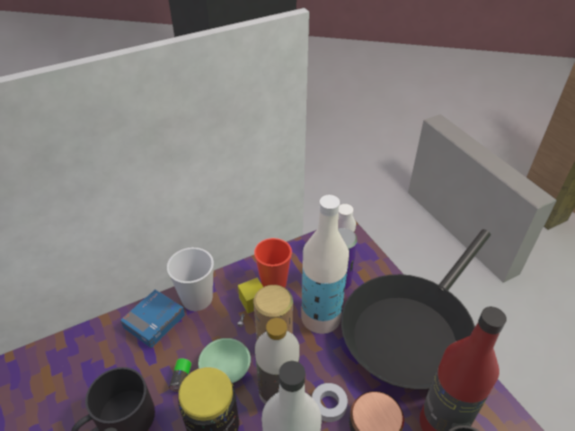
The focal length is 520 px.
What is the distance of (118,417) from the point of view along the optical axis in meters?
0.851

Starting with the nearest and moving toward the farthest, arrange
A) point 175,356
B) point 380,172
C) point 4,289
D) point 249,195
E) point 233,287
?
point 175,356, point 233,287, point 4,289, point 249,195, point 380,172

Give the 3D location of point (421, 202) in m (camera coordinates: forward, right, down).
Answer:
(2.489, 0.645, -0.063)

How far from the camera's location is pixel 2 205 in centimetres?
101.6

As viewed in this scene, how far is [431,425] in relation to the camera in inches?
31.58

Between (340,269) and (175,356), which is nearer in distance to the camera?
(340,269)

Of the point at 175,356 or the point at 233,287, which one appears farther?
the point at 233,287

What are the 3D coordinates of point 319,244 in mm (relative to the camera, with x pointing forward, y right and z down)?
(828, 51, 47)

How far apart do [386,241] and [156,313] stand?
5.035ft

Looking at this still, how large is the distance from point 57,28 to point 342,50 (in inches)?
85.05

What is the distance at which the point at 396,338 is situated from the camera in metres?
0.957

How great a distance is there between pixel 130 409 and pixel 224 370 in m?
0.165

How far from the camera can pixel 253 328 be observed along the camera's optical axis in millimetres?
977

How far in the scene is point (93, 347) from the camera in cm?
94.8

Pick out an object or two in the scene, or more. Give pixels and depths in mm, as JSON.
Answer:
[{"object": "bottle", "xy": [324, 271], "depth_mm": 843}]

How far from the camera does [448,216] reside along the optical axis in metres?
2.340

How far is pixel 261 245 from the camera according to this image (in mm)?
1007

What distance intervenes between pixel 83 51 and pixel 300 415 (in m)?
3.630
